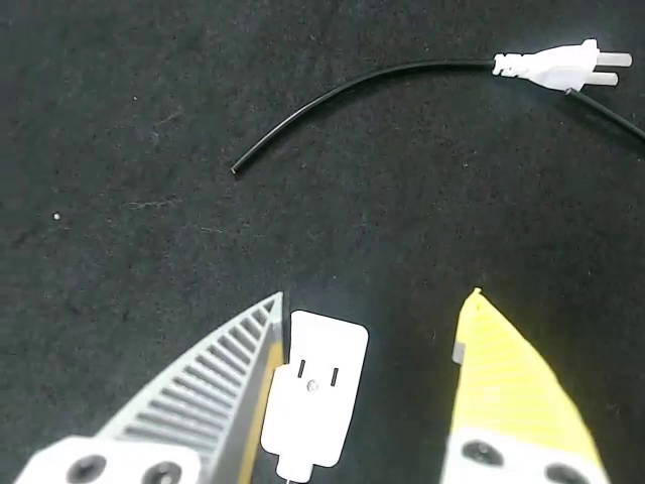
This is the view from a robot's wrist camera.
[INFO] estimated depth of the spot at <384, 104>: 199 millimeters.
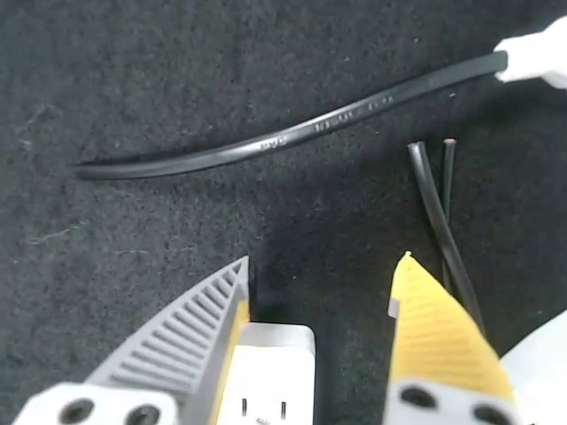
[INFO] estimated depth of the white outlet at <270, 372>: 117 millimeters.
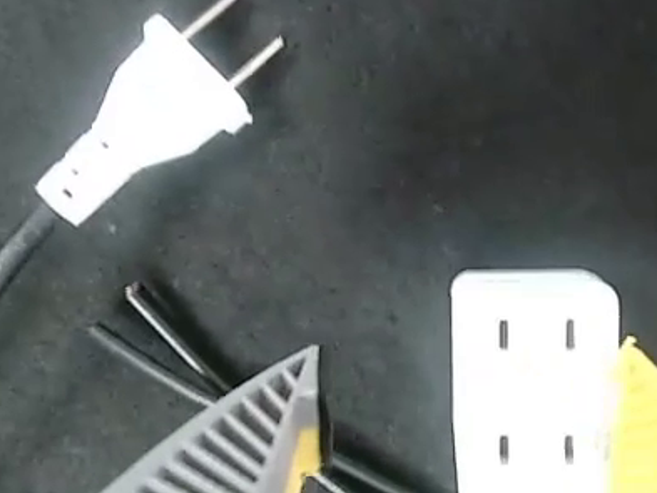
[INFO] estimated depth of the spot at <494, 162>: 147 millimeters.
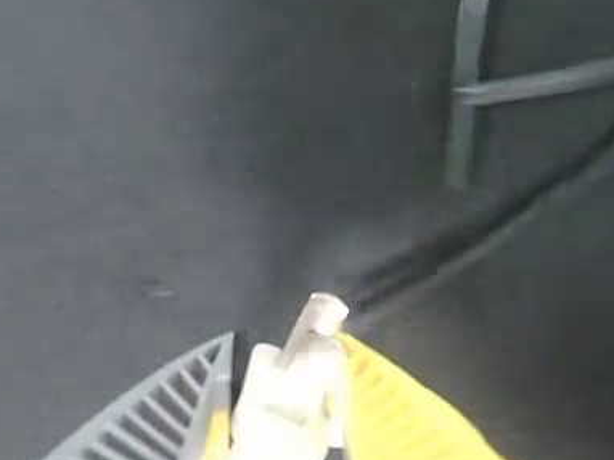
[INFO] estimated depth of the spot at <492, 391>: 149 millimeters.
